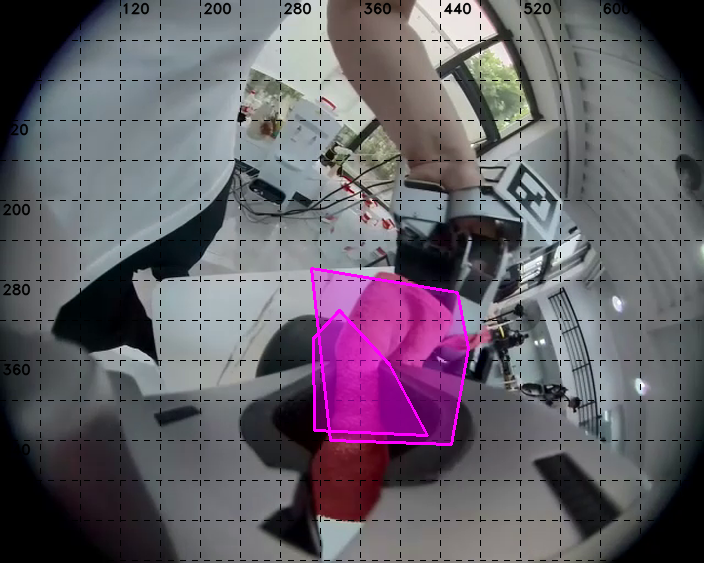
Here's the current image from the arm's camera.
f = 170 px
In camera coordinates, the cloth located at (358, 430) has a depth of 7.8 cm.
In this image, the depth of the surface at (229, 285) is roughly 20.5 cm.
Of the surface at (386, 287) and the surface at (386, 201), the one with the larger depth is the surface at (386, 201).
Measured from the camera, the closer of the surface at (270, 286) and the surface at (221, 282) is the surface at (221, 282).
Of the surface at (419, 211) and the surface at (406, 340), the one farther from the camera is the surface at (419, 211).
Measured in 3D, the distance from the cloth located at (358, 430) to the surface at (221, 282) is 24.6 cm.
